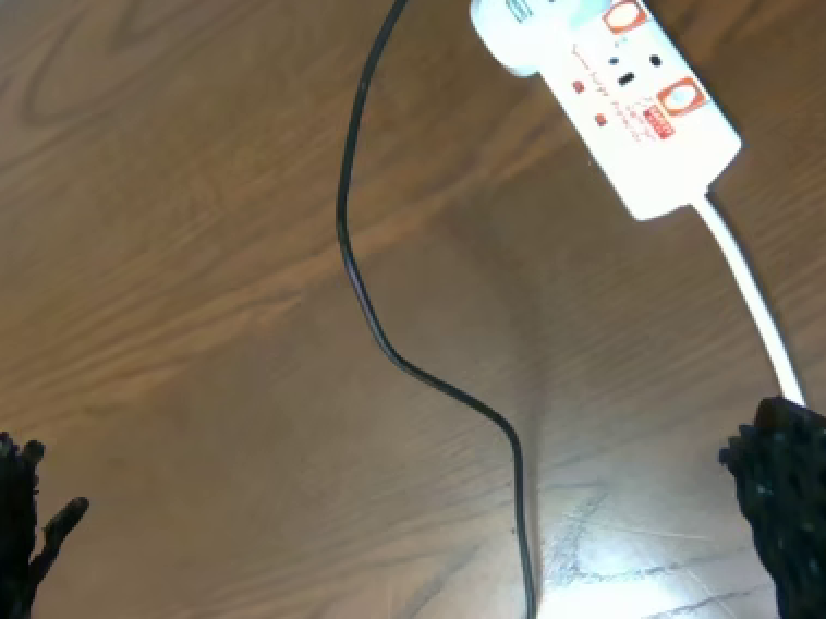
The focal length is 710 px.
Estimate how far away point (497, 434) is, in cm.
42.0
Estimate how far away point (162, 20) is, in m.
0.53
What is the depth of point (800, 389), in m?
0.36
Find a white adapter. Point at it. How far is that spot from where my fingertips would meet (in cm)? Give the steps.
Where the fingertips would meet: at (362, 482), depth ≈ 9.5 cm
White adapter: at (572, 31), depth ≈ 36.9 cm
Forward = object depth - fingertip depth = 36.9 - 9.5 = 27.4 cm
Right of the fingertips ≈ 10.9 cm
Down from the fingertips ≈ -13.5 cm
Straight-line distance = √(forward² + right² + down²) = √(27.4² + 10.9² + (-13.5)²) = 32.4 cm
